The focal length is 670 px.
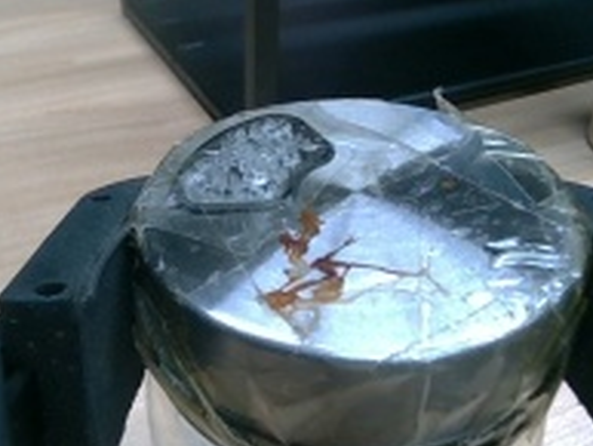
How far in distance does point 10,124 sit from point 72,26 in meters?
0.130

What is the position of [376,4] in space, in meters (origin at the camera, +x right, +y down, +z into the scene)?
(0.052, -0.144, 0.434)

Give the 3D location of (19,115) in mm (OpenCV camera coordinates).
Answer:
(-145, -56, 342)

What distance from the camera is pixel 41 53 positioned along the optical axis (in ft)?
1.321

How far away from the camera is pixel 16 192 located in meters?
0.286

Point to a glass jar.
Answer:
(361,281)

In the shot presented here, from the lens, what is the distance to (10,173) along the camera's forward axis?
0.978ft

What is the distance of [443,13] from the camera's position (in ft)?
1.404

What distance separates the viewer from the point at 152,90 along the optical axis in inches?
14.57

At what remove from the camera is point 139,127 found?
33.7 cm

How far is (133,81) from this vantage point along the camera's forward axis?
1.241 ft

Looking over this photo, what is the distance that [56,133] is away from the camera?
12.93 inches

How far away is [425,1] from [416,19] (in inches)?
1.45
